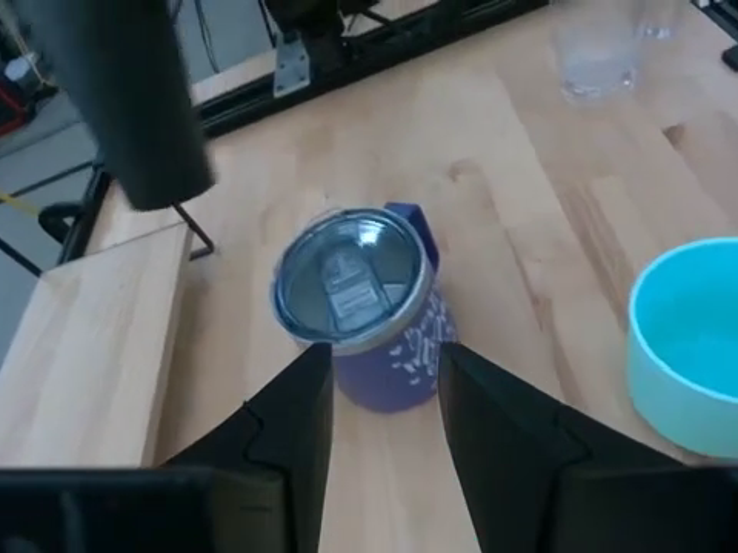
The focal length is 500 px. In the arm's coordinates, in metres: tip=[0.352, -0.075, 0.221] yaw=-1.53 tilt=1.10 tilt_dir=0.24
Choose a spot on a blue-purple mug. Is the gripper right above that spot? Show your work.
Blue-purple mug: at (362, 300)
Going straight down, the gripper lands: below the picture
Gap right in the picture: about -0.046 m
Gap up in the picture: about 0.123 m
Picture right, in the arm's axes = (cos(yaw), sin(yaw)) = (cos(-1.53), sin(-1.53)) = (0.041, -0.999)
Picture up, in the arm's axes = (-sin(yaw), cos(yaw)) = (0.999, 0.041)
Move = gap right * picture right + gap up * picture up = -0.046 * (0.041, -0.999) + 0.123 * (0.999, 0.041) = (0.121, 0.051) m
New position = tip + move = (0.352, -0.075) + (0.121, 0.051) = (0.473, -0.024) m
Length of the move = sqrt(0.121^2 + 0.051^2) = 0.131 m
Lined up (within 0.02 m)? 0.131 >= 0.02, so no
